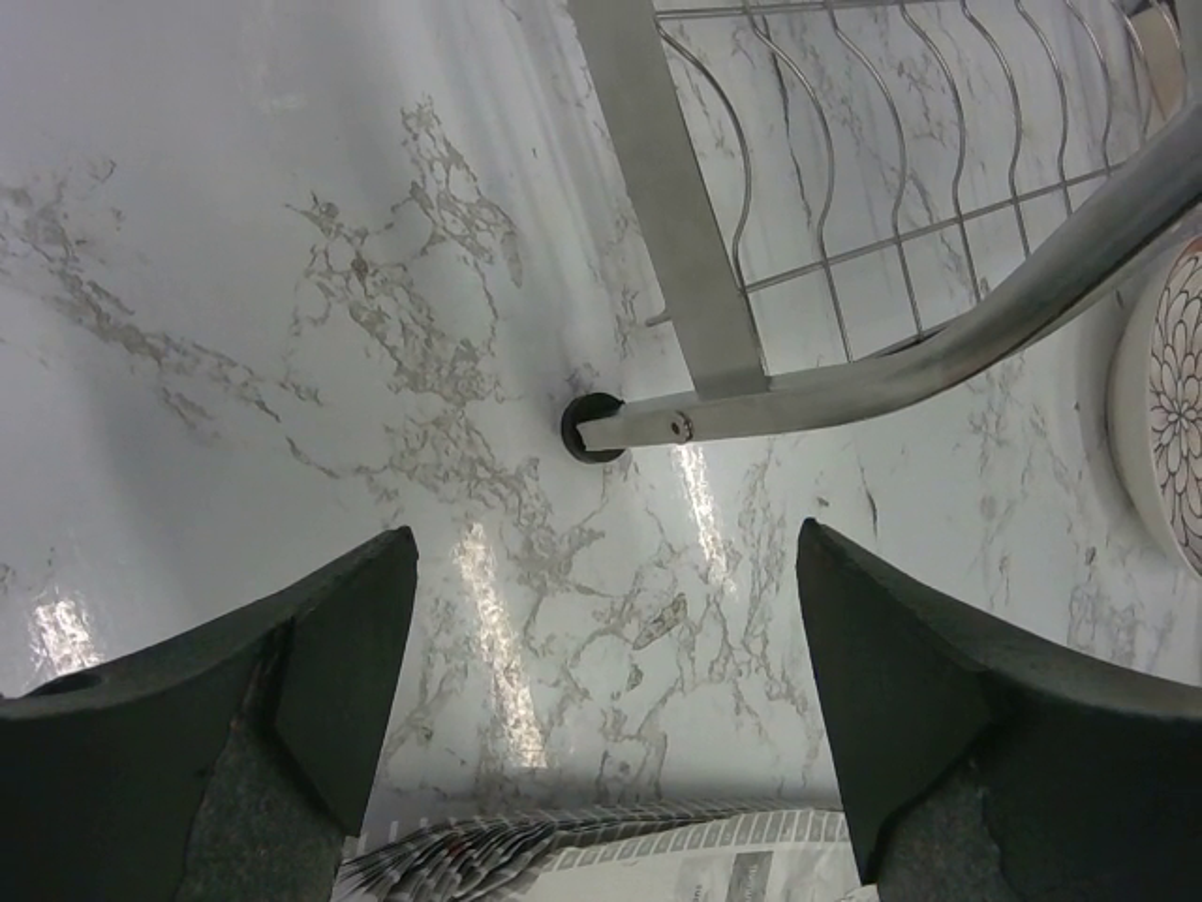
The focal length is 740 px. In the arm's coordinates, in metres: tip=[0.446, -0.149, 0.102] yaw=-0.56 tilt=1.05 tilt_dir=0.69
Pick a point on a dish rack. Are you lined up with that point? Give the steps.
Dish rack: at (936, 130)
Where the gripper would land if lowered vertically: (469, 538)
Gap right in the image ~ 0.223 m
Gap up in the image ~ 0.188 m
Image right, in the arm's axes = (cos(yaw), sin(yaw)) = (cos(-0.56), sin(-0.56)) = (0.847, -0.531)
Image up, in the arm's axes = (-sin(yaw), cos(yaw)) = (0.531, 0.847)
Move = gap right * image right + gap up * image up = 0.223 * (0.847, -0.531) + 0.188 * (0.531, 0.847) = (0.289, 0.041) m
Target = tip + move = (0.446, -0.149) + (0.289, 0.041) = (0.735, -0.108) m
Length of the move = sqrt(0.289**2 + 0.041**2) = 0.292 m
Lined up (within 0.02 m)? 0.292 >= 0.02, so no
